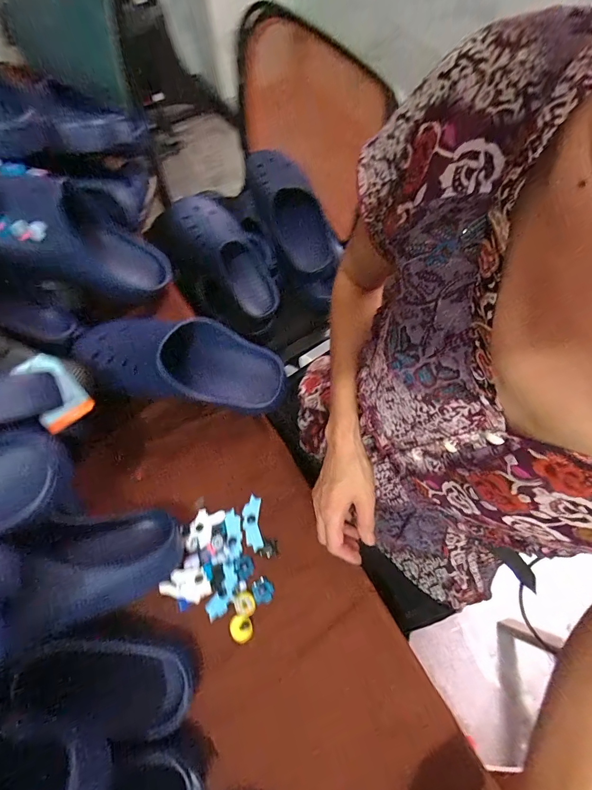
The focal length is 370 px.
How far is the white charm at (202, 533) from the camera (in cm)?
46.3
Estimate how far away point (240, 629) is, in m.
0.42
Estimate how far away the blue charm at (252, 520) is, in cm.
46.7
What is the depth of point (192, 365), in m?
0.45
